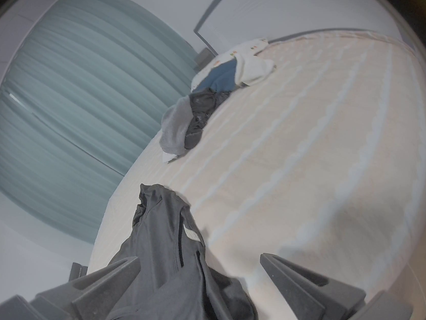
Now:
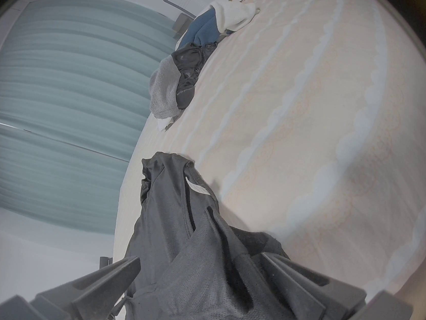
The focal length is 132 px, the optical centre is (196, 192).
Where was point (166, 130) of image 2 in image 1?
[168, 163]
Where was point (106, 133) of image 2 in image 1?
[109, 142]
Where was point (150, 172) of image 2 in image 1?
[146, 199]
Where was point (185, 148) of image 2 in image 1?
[184, 189]
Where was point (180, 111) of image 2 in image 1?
[185, 150]
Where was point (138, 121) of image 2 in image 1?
[141, 138]
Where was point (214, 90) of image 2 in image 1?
[218, 144]
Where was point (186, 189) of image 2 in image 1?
[180, 228]
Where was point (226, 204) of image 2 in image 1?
[211, 250]
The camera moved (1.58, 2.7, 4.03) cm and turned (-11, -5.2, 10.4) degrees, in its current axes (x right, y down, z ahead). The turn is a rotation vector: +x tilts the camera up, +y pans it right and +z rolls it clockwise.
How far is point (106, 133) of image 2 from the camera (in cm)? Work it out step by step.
In image 1: (109, 142)
Lens distortion: too large to triangulate
Estimated depth ≈ 128.1 cm
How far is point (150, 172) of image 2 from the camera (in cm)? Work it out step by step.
In image 1: (146, 199)
Lens distortion: small
With the camera's turn undone = (146, 199) rotated by (11, 5.2, -10.4) degrees = (159, 181)
Shift in x = 159 - 150 = 9 px, too small to triangulate
Estimated depth ≈ 39.0 cm
